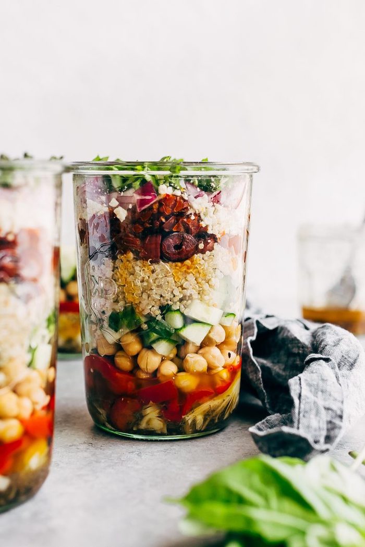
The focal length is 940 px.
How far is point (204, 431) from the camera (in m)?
0.54
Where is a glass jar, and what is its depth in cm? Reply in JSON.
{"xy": [162, 292], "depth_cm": 50.3}
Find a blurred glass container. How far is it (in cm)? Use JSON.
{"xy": [69, 305], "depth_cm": 67.3}
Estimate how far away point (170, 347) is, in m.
0.51
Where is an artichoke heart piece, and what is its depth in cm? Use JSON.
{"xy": [213, 409], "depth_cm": 53.4}
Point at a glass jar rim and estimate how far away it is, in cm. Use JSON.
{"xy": [164, 166], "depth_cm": 49.9}
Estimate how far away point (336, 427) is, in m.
0.49
